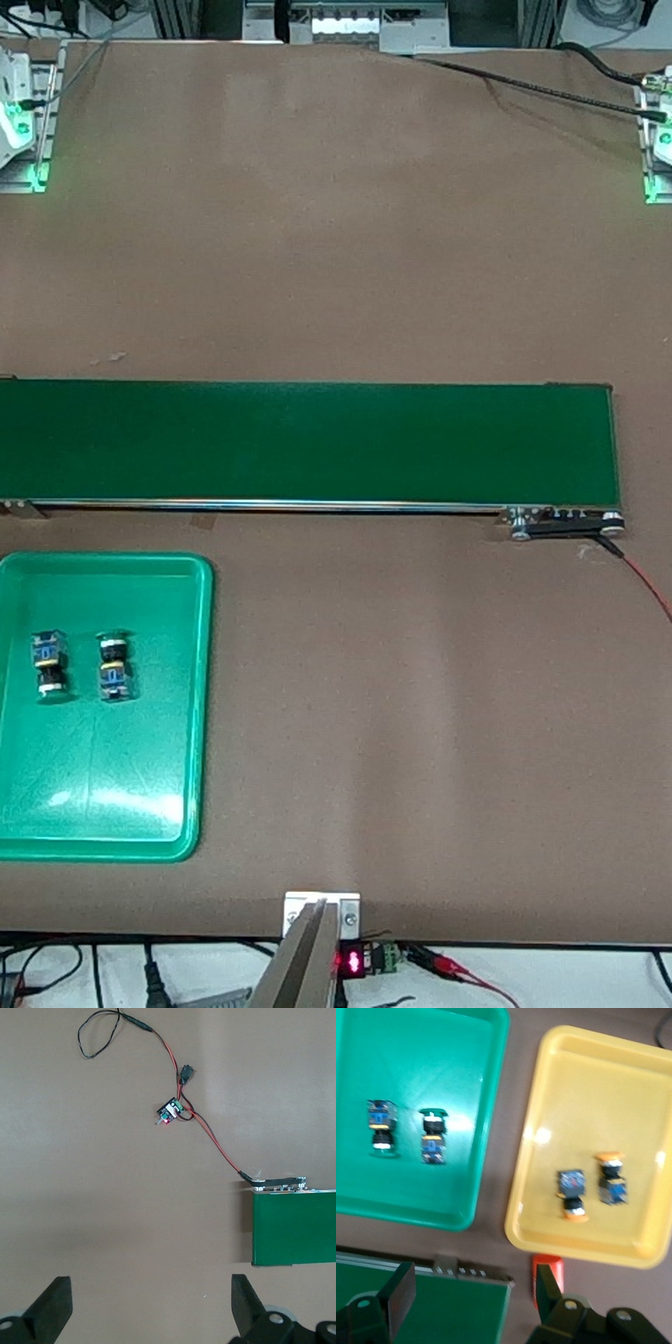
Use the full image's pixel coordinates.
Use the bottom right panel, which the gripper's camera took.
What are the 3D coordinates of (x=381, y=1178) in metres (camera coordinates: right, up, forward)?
(-0.187, -0.004, 0.406)

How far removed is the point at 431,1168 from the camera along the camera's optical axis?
1.353 ft

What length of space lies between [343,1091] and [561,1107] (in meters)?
0.327

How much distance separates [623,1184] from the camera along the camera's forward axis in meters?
0.412

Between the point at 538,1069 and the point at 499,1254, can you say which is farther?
the point at 499,1254

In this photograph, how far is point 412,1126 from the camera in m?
0.404

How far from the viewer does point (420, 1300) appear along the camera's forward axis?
36.1 cm

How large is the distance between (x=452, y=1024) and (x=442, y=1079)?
0.080 m

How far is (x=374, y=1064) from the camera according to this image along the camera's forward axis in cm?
38.8

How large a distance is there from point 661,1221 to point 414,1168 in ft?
1.322

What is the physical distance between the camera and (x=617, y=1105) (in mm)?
432

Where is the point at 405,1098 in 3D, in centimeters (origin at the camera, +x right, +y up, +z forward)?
(-14.7, 11.5, 39.8)

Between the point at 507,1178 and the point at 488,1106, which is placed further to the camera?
the point at 507,1178

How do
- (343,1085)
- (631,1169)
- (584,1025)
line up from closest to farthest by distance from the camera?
(343,1085) < (584,1025) < (631,1169)

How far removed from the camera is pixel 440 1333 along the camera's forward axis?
370 mm

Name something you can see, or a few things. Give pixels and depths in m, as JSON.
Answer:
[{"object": "yellow tray", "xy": [662, 1113], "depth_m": 0.441}, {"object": "long dark-green conveyor belt", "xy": [452, 1309], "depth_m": 0.368}, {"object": "green tray", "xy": [347, 1064], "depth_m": 0.383}]

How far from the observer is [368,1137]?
0.398 m

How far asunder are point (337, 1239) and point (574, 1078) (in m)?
0.443
